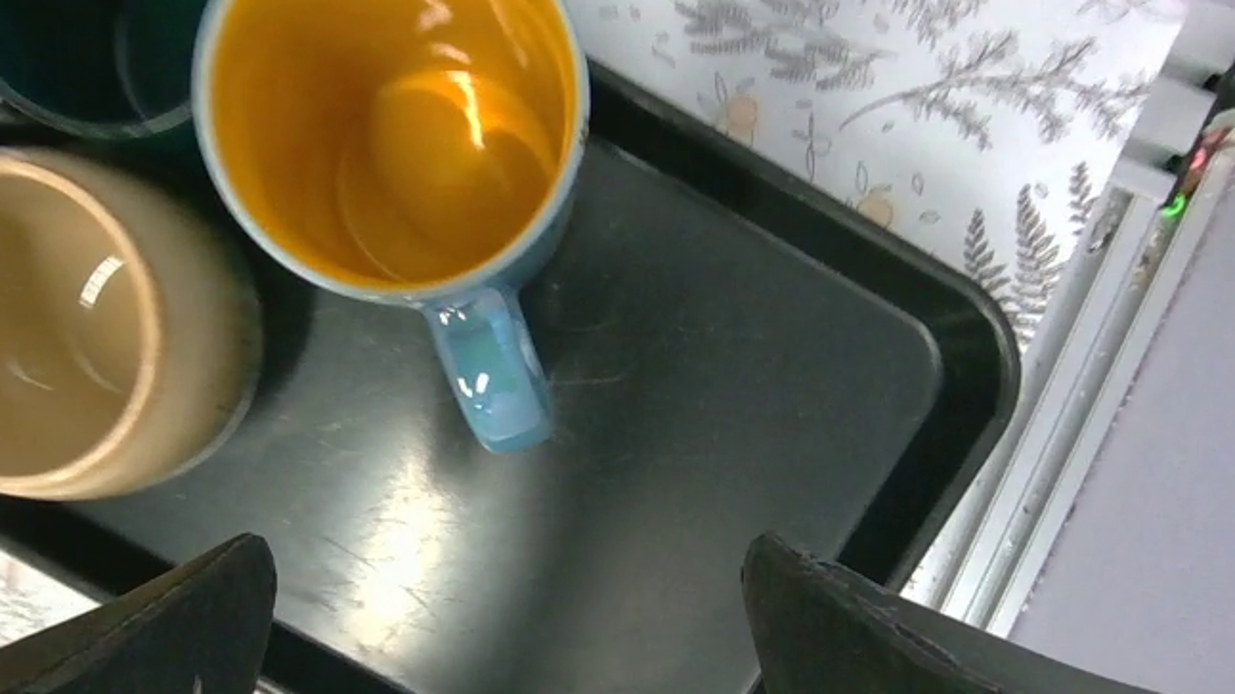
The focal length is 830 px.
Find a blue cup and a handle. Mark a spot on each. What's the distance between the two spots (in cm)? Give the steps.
Blue cup: pixel (389, 90), depth ≈ 27.8 cm
Handle: pixel (478, 325), depth ≈ 19.2 cm
Offset in the image plane ≈ 9.8 cm
Depth offset = 27.8 - 19.2 = 8.6 cm
Total distance = sqrt(offset in the image plane^2 + depth offset^2) = sqrt(9.8^2 + 8.6^2) = 13.0 cm
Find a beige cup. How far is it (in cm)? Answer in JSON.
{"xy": [50, 335], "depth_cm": 26.5}
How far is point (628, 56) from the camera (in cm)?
28.2
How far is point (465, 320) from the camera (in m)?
0.192
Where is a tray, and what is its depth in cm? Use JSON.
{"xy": [513, 637], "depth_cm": 31.0}
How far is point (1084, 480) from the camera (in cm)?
33.6
